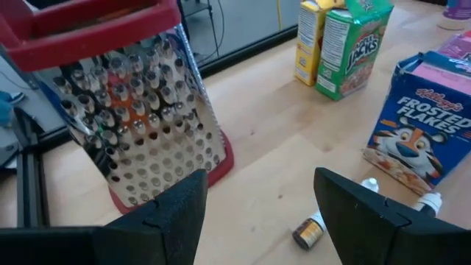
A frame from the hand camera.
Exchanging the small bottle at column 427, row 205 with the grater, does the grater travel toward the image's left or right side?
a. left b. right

b.

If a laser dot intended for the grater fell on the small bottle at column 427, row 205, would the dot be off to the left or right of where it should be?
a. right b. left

a.

